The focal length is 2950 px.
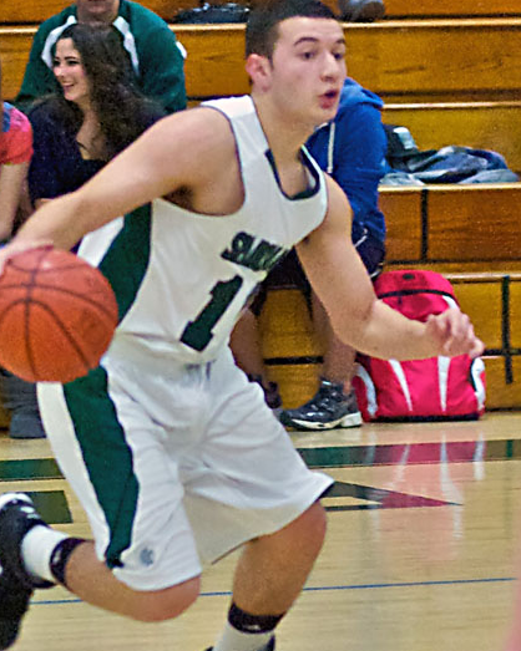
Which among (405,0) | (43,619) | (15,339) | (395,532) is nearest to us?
(15,339)

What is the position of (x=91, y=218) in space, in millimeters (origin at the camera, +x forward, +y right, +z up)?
(5095, -291, 185)

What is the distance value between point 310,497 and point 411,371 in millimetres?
6846

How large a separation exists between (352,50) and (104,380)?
29.9ft

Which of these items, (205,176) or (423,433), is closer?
(205,176)

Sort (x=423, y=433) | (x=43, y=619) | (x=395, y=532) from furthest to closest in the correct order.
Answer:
1. (x=423, y=433)
2. (x=395, y=532)
3. (x=43, y=619)

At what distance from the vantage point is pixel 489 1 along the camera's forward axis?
1596 cm

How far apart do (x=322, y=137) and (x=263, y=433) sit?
647 centimetres

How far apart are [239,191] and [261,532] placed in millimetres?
643

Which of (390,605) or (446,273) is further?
(446,273)

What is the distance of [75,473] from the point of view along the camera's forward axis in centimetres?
549

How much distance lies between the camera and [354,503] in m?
9.28

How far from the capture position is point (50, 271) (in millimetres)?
4985

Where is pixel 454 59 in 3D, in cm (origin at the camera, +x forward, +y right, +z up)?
(1505, 99, 136)

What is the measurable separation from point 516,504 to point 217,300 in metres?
3.74

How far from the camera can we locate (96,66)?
11.6 metres

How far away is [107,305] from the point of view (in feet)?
16.6

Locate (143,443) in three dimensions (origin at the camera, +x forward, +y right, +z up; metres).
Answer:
(5.40, -0.21, -0.22)

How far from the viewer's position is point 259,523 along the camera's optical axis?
5.53m

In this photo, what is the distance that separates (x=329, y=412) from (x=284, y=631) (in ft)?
17.6

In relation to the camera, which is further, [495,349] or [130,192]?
[495,349]

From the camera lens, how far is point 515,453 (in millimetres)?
10824

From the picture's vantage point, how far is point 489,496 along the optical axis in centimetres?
939
